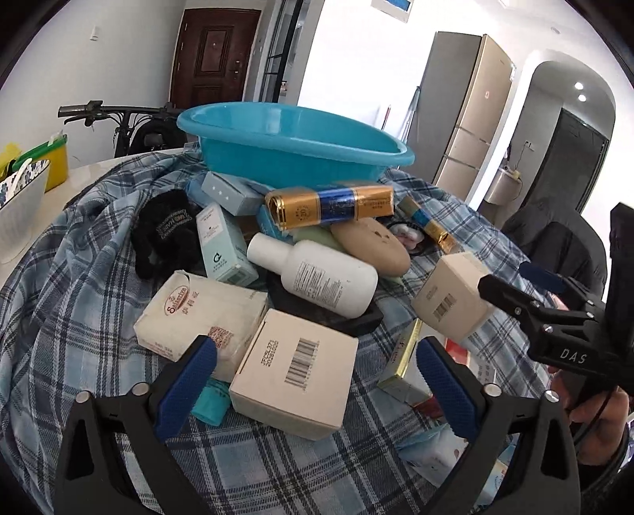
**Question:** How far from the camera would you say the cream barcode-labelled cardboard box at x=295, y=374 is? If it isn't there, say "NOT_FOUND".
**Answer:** 10.4 centimetres

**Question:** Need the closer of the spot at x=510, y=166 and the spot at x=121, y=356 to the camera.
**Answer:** the spot at x=121, y=356

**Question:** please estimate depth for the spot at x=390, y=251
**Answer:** 18.7 centimetres

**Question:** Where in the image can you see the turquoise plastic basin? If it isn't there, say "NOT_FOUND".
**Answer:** x=293, y=145

